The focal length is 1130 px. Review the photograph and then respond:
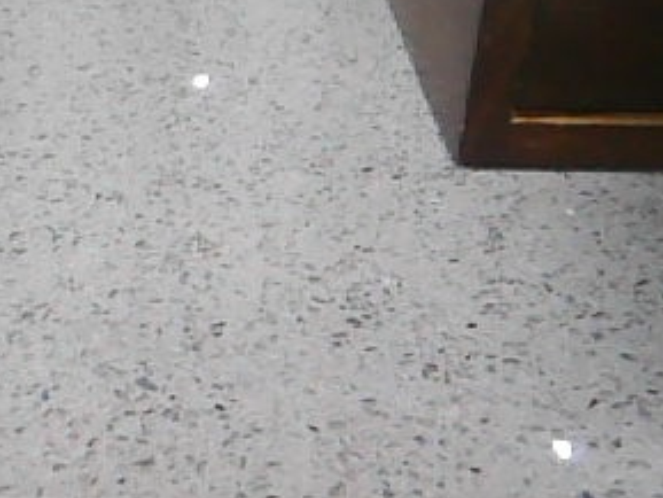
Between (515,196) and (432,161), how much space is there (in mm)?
23

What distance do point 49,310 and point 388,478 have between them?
7.6cm

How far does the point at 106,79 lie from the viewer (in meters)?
0.304

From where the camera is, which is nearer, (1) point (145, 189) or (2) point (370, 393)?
(2) point (370, 393)

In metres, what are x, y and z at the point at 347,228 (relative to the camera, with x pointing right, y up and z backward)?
(0.004, 0.005, -0.252)

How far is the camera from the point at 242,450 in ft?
0.629

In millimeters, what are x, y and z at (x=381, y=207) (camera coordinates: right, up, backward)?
(11, 9, -260)

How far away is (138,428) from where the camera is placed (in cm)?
19.4

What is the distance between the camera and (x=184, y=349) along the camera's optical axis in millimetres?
212

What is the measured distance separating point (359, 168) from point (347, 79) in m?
0.049

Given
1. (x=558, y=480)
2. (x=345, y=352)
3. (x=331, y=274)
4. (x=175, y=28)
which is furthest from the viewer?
(x=175, y=28)

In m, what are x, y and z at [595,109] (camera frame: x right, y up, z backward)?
(0.062, 0.033, -0.275)

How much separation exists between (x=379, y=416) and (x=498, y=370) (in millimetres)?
27

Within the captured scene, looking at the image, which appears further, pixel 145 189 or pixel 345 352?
pixel 145 189

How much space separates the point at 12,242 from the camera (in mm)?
236

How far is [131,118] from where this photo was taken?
28.7 centimetres

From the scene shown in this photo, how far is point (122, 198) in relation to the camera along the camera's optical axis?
25.5 cm

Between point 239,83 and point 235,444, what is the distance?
0.139 metres

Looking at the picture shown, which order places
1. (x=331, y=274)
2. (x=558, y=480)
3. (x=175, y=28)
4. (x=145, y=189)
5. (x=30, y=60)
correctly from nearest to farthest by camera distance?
(x=558, y=480) < (x=331, y=274) < (x=145, y=189) < (x=30, y=60) < (x=175, y=28)

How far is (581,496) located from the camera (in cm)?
19.1

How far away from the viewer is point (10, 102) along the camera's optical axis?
0.289 meters

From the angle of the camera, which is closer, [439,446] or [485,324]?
[439,446]

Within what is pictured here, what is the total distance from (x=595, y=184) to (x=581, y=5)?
0.043 m
